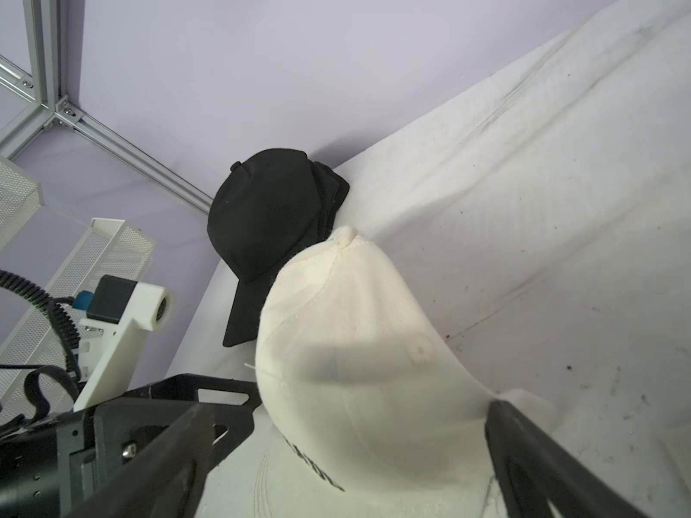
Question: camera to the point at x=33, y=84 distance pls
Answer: about 51.4 centimeters

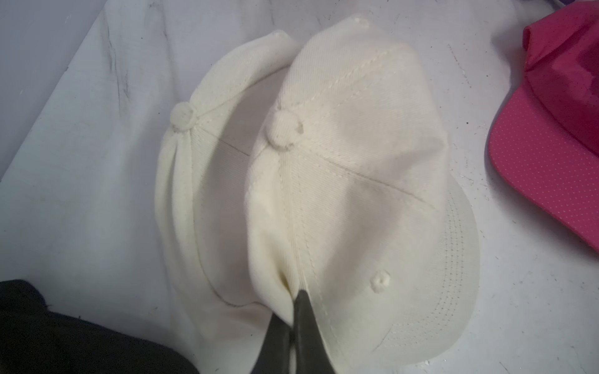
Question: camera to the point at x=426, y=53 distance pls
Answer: about 23.7 centimeters

